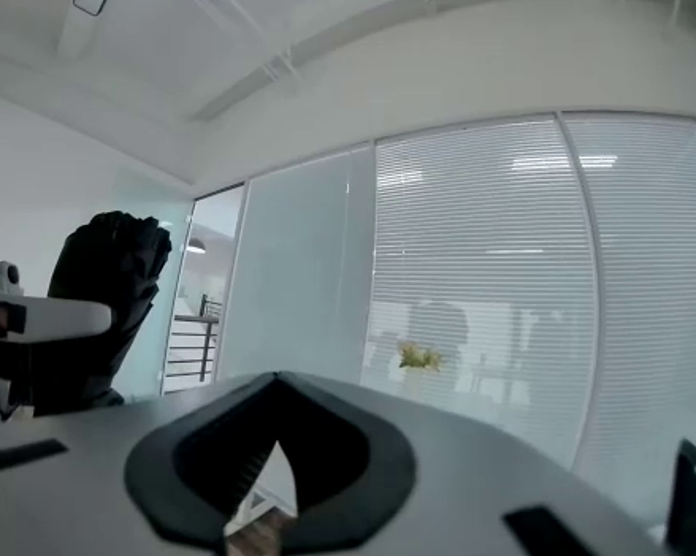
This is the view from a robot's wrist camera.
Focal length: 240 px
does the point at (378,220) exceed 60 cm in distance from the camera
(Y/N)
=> Y.
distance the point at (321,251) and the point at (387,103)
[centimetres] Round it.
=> Around 107 cm.
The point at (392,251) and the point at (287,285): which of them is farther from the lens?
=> The point at (287,285) is the farther one.
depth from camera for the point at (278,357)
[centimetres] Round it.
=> I'd say 140 cm.
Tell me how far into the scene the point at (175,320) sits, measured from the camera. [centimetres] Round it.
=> Its depth is about 204 cm.
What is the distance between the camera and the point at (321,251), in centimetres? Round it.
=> That's 141 cm.
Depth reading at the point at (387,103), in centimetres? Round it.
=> Around 136 cm.
